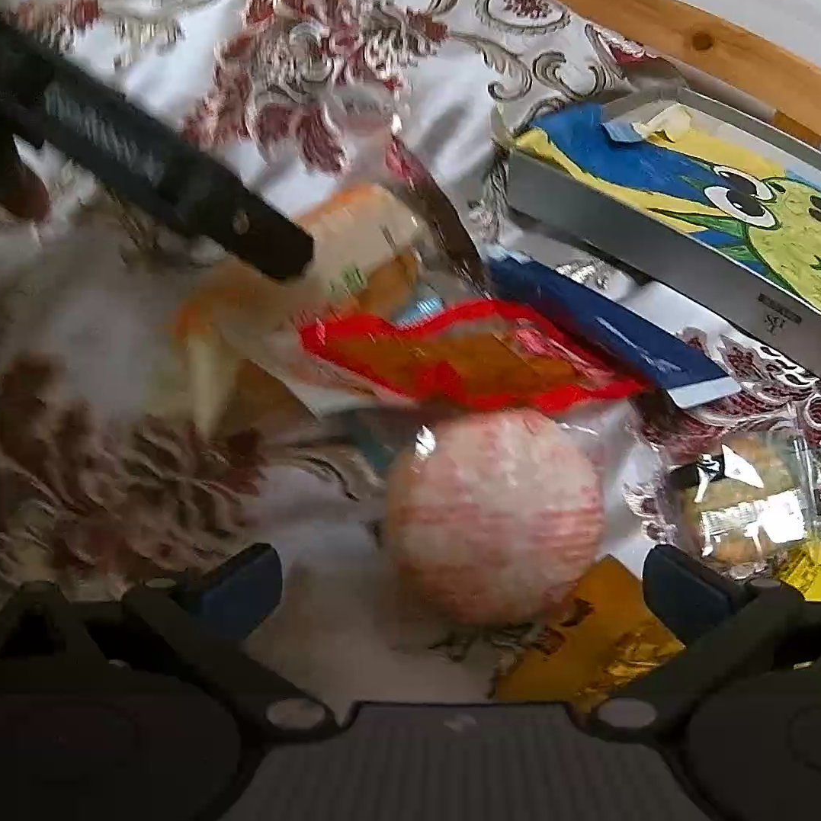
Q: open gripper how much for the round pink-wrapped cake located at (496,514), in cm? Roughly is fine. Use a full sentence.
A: The true width of the round pink-wrapped cake located at (496,514) is 7 centimeters.
